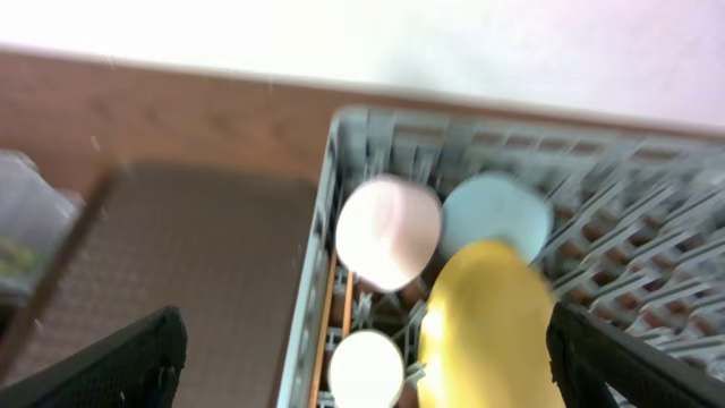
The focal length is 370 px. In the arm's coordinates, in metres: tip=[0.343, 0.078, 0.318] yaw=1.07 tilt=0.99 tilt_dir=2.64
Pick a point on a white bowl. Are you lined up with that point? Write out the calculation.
White bowl: at (389, 232)
Spot straight below the gripper: (360, 406)
Gap right in the image: about 0.026 m
Gap up in the image: about 0.134 m
Image right, in the arm's axes = (cos(yaw), sin(yaw)) = (cos(1.07), sin(1.07)) = (0.480, 0.877)
Image up, in the arm's axes = (-sin(yaw), cos(yaw)) = (-0.877, 0.480)
Move = gap right * image right + gap up * image up = 0.026 * (0.480, 0.877) + 0.134 * (-0.877, 0.480) = (-0.105, 0.087) m
Goal = tip + move = (0.343, 0.078) + (-0.105, 0.087) = (0.238, 0.165) m
Distance to move = sqrt((-0.105)^2 + 0.087^2) = 0.136 m
Lined up (within 0.02 m)? 0.136 >= 0.02, so no
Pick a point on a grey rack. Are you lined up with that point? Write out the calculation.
Grey rack: at (340, 136)
Spot straight below the gripper: (360, 406)
Gap right in the image: about -0.024 m
Gap up in the image: about 0.271 m
Image right, in the arm's axes = (cos(yaw), sin(yaw)) = (cos(1.07), sin(1.07)) = (0.480, 0.877)
Image up, in the arm's axes = (-sin(yaw), cos(yaw)) = (-0.877, 0.480)
Move = gap right * image right + gap up * image up = -0.024 * (0.480, 0.877) + 0.271 * (-0.877, 0.480) = (-0.249, 0.109) m
Goal = tip + move = (0.343, 0.078) + (-0.249, 0.109) = (0.094, 0.187) m
Distance to move = sqrt((-0.249)^2 + 0.109^2) = 0.272 m
Lined up (within 0.02 m)? 0.272 >= 0.02, so no
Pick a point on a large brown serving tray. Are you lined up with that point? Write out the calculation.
Large brown serving tray: at (170, 261)
Spot straight below the gripper: (360, 406)
Gap right in the image: about -0.230 m
Gap up in the image: about 0.151 m
Image right, in the arm's axes = (cos(yaw), sin(yaw)) = (cos(1.07), sin(1.07)) = (0.480, 0.877)
Image up, in the arm's axes = (-sin(yaw), cos(yaw)) = (-0.877, 0.480)
Move = gap right * image right + gap up * image up = -0.230 * (0.480, 0.877) + 0.151 * (-0.877, 0.480) = (-0.243, -0.129) m
Goal = tip + move = (0.343, 0.078) + (-0.243, -0.129) = (0.100, -0.051) m
Distance to move = sqrt((-0.243)^2 + (-0.129)^2) = 0.275 m
Lined up (within 0.02 m)? 0.275 >= 0.02, so no
